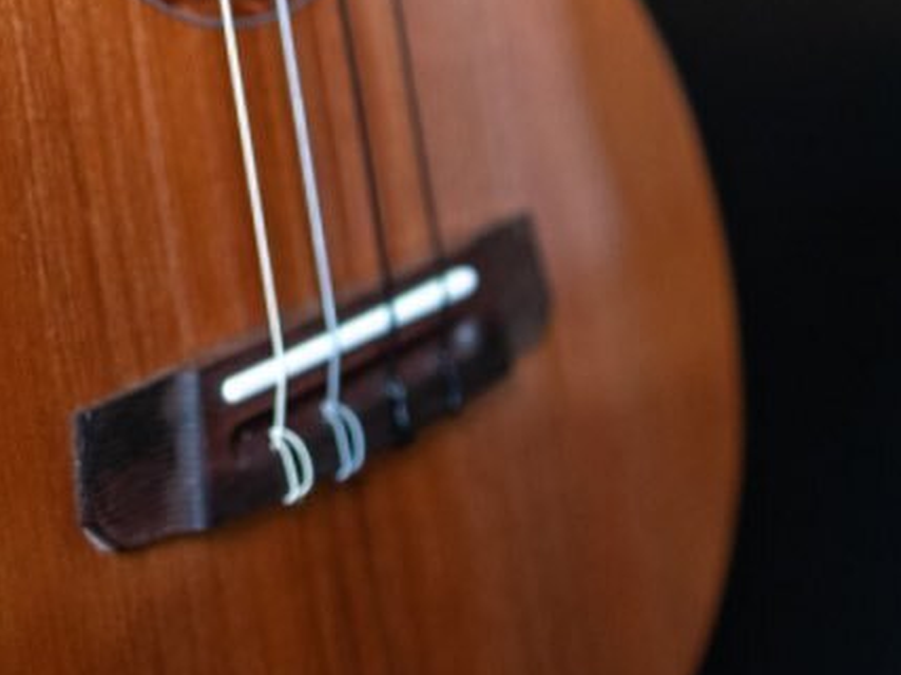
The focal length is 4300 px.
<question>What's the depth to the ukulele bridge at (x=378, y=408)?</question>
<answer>0.641 m</answer>
